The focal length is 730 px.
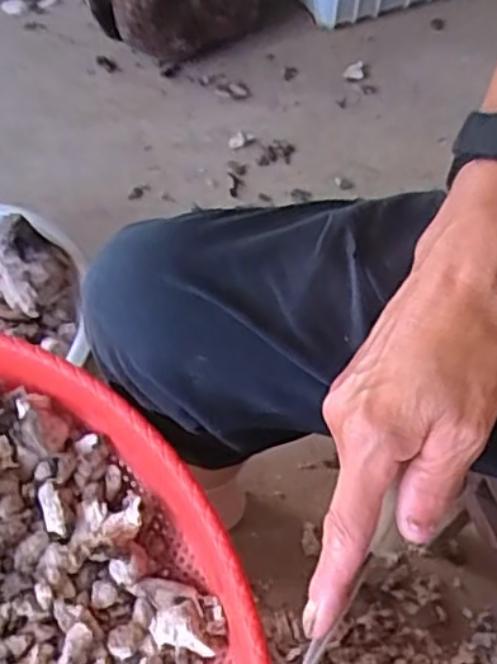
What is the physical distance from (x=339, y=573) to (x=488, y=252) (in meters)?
0.14

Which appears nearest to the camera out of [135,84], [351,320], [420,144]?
[351,320]

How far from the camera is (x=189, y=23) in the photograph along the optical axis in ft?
3.34

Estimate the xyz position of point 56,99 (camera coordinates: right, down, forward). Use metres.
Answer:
(-0.273, -0.331, 1.077)

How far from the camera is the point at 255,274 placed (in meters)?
0.35

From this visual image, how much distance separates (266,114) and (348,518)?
826mm

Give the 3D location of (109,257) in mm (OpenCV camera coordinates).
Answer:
(-70, -38, 378)

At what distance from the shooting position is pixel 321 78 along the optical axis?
1048mm

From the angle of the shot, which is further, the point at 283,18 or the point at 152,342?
the point at 283,18

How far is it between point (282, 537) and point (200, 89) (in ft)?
2.15

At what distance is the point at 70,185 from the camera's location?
98.1cm

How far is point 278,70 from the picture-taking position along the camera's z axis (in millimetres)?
1077

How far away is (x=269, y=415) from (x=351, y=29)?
2.866 feet

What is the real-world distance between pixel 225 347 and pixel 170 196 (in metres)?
0.64

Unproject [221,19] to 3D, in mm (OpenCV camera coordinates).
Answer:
(-36, -430, 1026)

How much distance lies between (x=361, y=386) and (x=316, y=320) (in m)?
0.07

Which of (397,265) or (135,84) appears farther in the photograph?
(135,84)

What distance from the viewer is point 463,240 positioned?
0.29 metres

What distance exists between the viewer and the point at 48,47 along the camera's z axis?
112.9 centimetres

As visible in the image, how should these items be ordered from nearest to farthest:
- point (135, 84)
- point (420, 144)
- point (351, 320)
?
point (351, 320)
point (420, 144)
point (135, 84)

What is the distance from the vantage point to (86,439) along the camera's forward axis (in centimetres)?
43.0

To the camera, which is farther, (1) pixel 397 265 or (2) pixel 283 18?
(2) pixel 283 18

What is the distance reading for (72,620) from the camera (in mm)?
392
